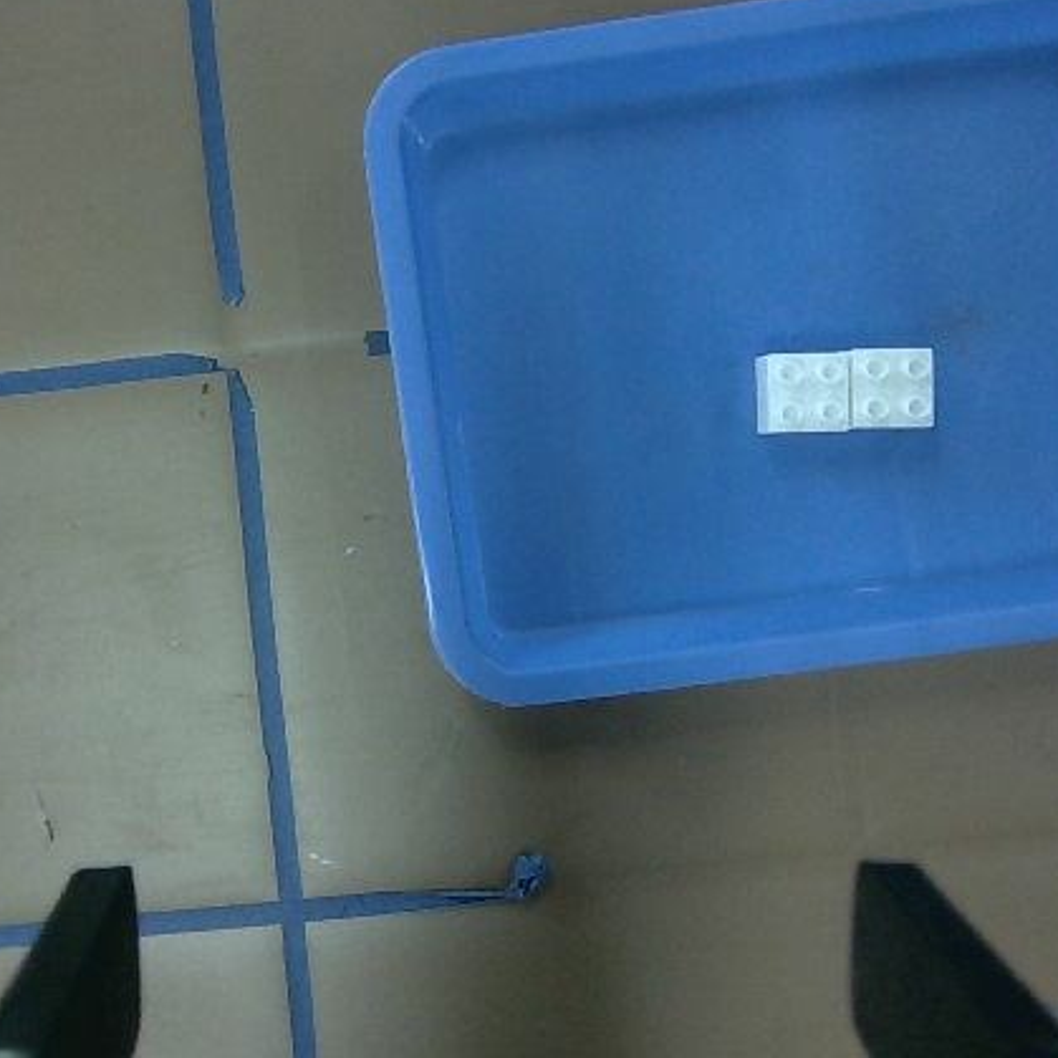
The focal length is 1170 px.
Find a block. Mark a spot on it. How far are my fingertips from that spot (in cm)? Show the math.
Where the fingertips would meet: pixel (501, 876), depth ≈ 16.0 cm
Block: pixel (799, 387), depth ≈ 47.4 cm
Ahead = object depth - fingertip depth = 47.4 - 16.0 = 31.4 cm
Right of the fingertips ≈ 14.5 cm
Down from the fingertips ≈ -8.6 cm
Total distance = √(ahead² + right² + down²) = √(31.4² + 14.5² + (-8.6)²) = 35.6 cm
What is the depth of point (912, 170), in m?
0.49
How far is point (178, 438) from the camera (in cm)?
50.6
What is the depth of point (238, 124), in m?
0.50
